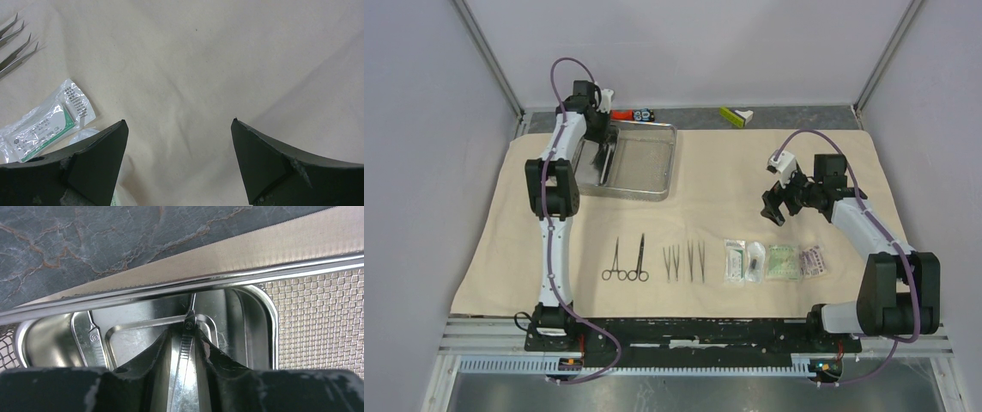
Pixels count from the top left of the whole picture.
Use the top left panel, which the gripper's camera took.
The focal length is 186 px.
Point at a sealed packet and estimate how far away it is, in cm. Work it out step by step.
Pixel: (47, 124)
Opposite edges: (30, 110), (55, 143)
Size in pixels = √((55 − 30)² + (143 − 110)²) = 41 px
Physical size ≈ 5.1 cm
Distance from the camera = focal length × physical size / size in pixels = 186 × 5.1 / 41 = 23.1 cm
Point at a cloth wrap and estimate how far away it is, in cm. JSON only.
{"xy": [193, 64], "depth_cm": 23.7}
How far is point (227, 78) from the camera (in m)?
0.238
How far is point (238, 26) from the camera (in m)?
0.238
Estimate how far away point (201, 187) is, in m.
0.237
